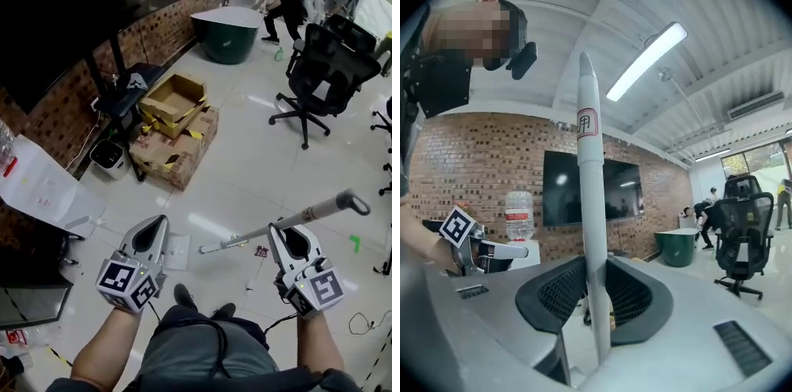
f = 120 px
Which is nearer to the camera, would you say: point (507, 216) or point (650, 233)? point (507, 216)
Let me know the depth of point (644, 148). 2.9m
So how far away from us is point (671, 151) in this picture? 3.4m
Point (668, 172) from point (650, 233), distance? 2.2m
